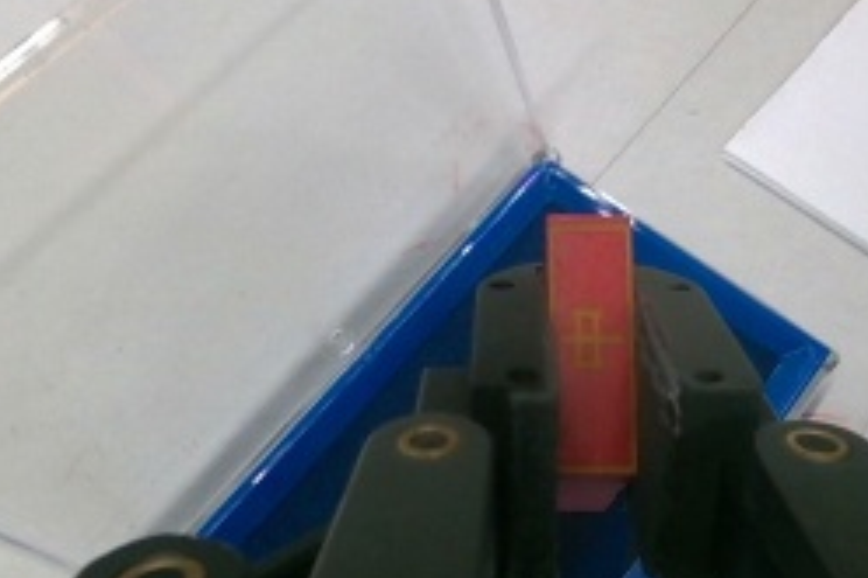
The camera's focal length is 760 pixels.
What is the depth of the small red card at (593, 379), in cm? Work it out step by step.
True span ≈ 3.6 cm
Edge pixels: (587, 217), (597, 473)
Apparent span = √((597 − 587)² + (473 − 217)²) = 256 px
Distance = focal length × true span ÷ apparent span = 760 × 3.6 ÷ 256 = 10.7 cm
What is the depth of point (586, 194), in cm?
18.1
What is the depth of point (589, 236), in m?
0.11
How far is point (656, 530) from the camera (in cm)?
9.1
